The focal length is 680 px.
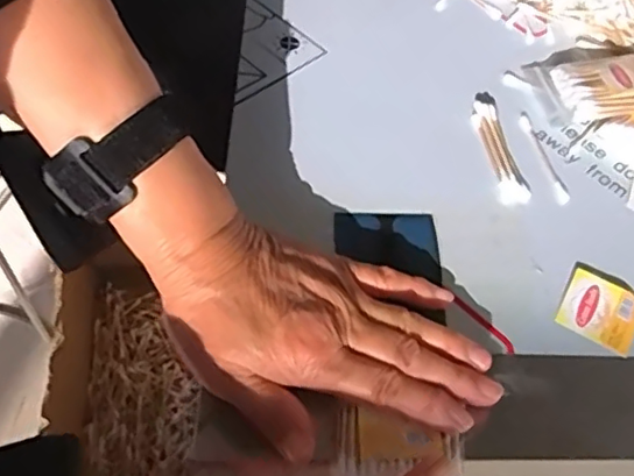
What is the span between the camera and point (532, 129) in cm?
44.8

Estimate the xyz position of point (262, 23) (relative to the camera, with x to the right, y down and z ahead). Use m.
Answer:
(-0.038, -0.154, 0.492)

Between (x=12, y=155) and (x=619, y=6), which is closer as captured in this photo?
(x=12, y=155)

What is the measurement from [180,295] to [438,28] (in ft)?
0.995

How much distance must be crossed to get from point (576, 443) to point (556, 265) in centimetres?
10.5

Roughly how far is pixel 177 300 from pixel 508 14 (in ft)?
1.154

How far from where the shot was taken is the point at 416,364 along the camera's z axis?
1.056 feet

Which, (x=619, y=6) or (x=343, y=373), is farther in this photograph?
(x=619, y=6)

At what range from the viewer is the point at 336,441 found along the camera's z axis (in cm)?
32.0

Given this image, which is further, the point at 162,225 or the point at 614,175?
the point at 614,175

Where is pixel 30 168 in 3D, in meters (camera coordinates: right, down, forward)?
(-0.138, -0.034, 0.348)

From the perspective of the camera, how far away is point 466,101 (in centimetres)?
45.9

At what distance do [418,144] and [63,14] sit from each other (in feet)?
0.738

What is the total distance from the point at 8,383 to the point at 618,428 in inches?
27.59

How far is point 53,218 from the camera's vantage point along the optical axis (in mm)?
347

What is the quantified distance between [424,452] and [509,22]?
0.349 metres

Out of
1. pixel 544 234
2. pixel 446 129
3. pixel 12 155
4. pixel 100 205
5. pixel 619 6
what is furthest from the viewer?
pixel 619 6

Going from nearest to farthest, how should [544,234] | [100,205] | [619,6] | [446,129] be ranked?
1. [100,205]
2. [544,234]
3. [446,129]
4. [619,6]

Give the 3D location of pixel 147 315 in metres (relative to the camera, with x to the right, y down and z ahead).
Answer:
(-0.200, 0.093, 0.839)

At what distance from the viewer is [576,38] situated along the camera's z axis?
50.2 cm

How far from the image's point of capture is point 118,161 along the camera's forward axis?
1.001 feet

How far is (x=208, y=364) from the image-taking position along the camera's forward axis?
322 mm

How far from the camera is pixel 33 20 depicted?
28.5 cm
